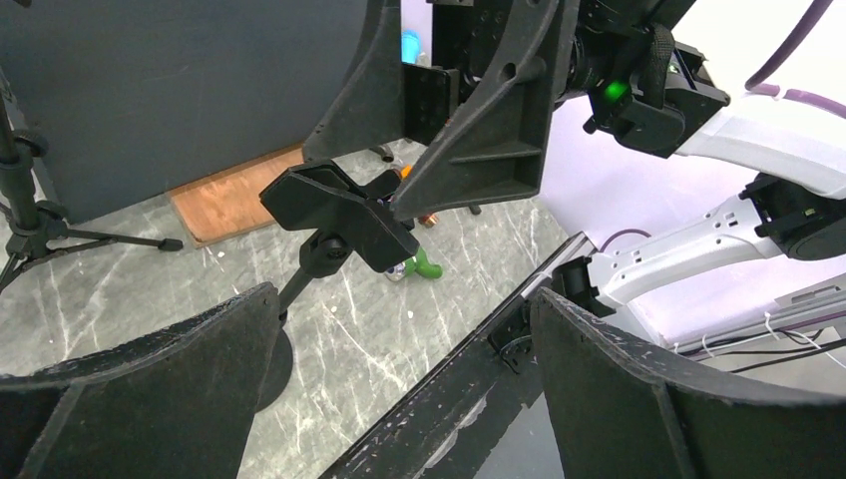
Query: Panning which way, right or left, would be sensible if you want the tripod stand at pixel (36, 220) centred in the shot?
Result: Left.
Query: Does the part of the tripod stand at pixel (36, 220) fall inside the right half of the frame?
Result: No.
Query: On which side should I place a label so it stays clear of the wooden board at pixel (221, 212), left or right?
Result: Right.
